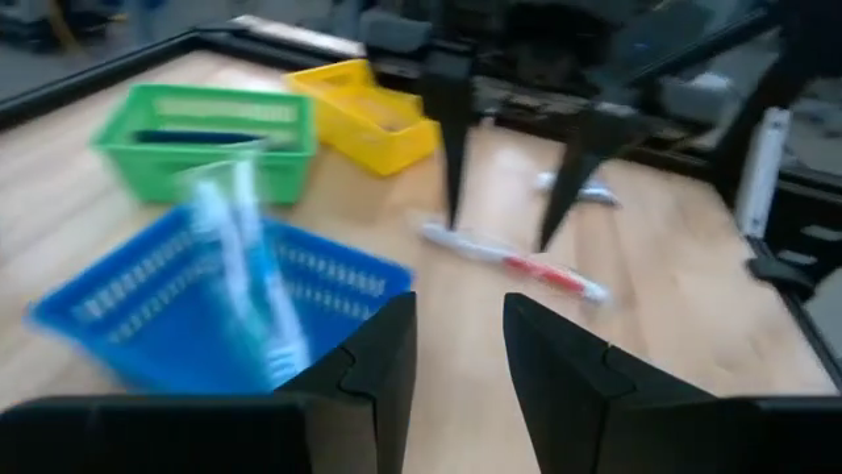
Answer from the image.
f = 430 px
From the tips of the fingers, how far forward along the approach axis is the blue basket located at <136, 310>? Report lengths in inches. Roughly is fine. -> ~5 inches.
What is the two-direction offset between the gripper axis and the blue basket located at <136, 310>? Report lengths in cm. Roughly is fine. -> Left: 18 centimeters and down: 6 centimeters.
